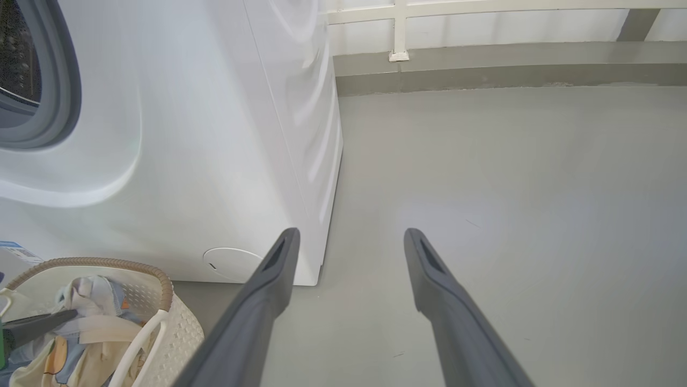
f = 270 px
Which one is less deep in the scene, the washing machine at (188, 135) or the low wall ledge at (482, 70)?
the washing machine
Q: distance between the washing machine at (188, 135) and the low wall ledge at (482, 70), in m?
0.940m
I need to know which is nearer the camera, the surface at (183, 58) or the surface at (539, 307).
the surface at (183, 58)
At what distance from the camera does the surface at (117, 174) appear, in m?
0.287m
is the surface at (442, 191) more distant from the lens than the surface at (357, 81)
Answer yes or no.
no
the surface at (442, 37) vs the surface at (582, 189), which is further away
the surface at (442, 37)
Give an estimate of the distance between the surface at (117, 174) and the surface at (183, 58). (in m)
0.193m
